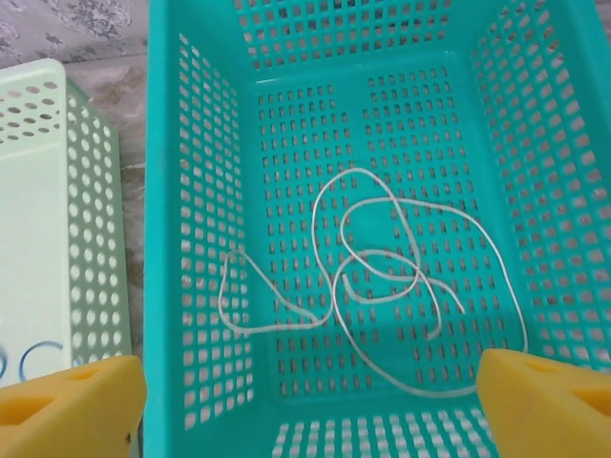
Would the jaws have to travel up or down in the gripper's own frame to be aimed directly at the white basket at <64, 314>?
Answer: down
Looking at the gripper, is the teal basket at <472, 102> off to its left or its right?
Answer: right
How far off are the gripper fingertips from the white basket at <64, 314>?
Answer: roughly 19.6 cm
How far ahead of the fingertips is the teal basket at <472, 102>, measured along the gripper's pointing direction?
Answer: roughly 25.3 cm
